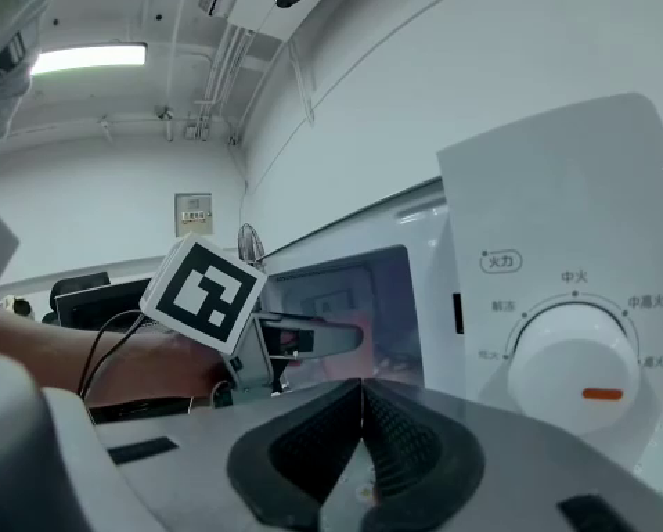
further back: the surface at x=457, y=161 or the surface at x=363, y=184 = The surface at x=363, y=184
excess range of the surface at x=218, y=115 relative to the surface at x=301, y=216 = 2 feet
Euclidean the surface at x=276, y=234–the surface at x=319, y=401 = 6 feet
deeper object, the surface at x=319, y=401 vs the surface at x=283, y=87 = The surface at x=283, y=87
